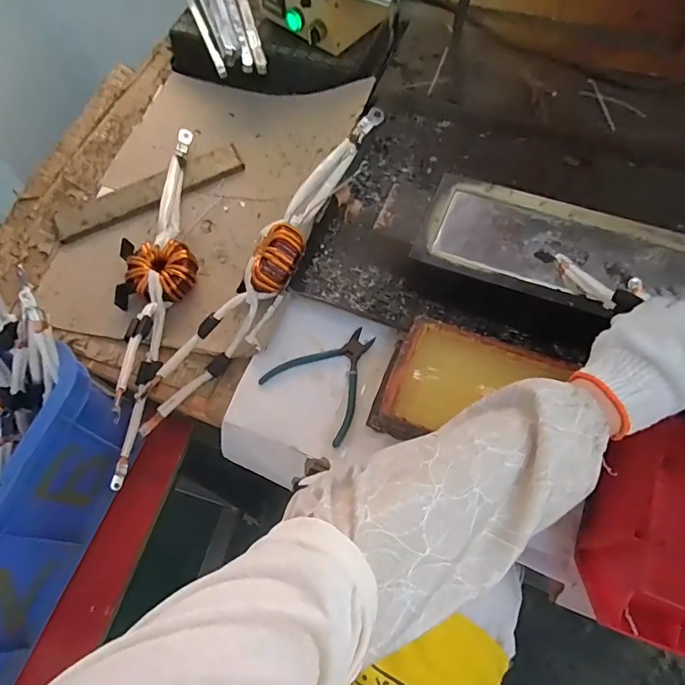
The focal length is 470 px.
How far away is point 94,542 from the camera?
57.3 cm

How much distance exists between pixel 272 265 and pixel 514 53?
0.620 meters

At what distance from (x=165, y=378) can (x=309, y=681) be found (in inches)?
18.73

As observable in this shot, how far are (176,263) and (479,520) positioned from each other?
0.524 meters

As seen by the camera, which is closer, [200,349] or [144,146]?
[200,349]

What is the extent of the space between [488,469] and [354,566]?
11.3cm

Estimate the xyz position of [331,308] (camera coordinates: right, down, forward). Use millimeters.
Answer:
(-15, -44, 615)

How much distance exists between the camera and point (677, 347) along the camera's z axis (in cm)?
36.4

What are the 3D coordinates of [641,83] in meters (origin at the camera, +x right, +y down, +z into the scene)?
(0.501, -0.433, 0.828)

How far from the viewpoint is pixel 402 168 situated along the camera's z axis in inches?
28.88

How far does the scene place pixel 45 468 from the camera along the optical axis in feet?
1.566

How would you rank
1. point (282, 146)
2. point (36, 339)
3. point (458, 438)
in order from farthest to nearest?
point (282, 146), point (36, 339), point (458, 438)

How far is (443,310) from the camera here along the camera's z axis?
0.618 metres

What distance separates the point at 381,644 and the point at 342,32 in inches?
33.03

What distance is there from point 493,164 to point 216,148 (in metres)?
0.446

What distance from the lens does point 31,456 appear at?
435mm

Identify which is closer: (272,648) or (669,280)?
(272,648)

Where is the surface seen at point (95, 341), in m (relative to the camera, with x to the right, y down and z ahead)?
(-0.354, -0.001, 0.661)

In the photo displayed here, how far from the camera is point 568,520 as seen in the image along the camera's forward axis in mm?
497

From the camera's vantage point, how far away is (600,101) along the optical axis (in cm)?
80.3

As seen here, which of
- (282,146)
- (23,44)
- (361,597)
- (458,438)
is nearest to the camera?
(361,597)

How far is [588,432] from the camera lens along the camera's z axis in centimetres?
32.1

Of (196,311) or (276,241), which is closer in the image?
(276,241)
